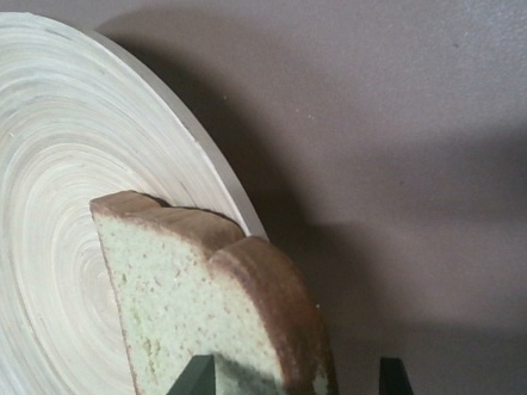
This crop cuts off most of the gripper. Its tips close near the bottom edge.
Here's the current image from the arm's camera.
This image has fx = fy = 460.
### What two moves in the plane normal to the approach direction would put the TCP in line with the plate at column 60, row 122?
left 12.6 cm; up 9.8 cm

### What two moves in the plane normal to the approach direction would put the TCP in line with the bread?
left 3.2 cm; up 3.6 cm

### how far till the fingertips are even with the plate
8.3 cm

